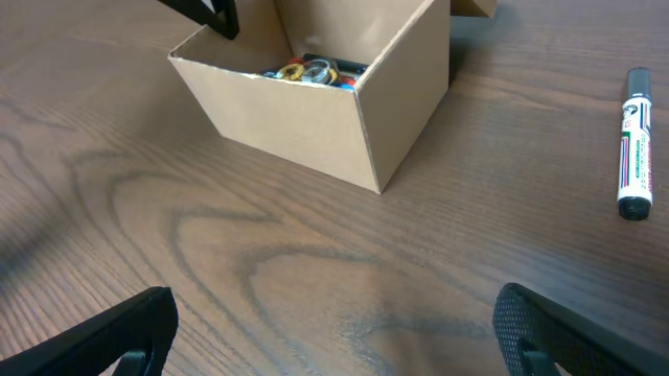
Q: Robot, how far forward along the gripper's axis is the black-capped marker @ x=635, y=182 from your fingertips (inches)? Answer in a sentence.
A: The approach-axis offset between the TCP and the black-capped marker @ x=635, y=182 is 4.6 in.
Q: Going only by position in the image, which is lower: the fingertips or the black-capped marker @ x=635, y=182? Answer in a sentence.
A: The fingertips are lower in the image.
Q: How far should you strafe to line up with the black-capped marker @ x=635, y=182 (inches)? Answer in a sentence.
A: The left-right offset of the black-capped marker @ x=635, y=182 with respect to the end effector is 7.2 in to the right.
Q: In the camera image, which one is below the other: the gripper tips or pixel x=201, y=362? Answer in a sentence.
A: In the camera image, pixel x=201, y=362 is below the gripper tips.
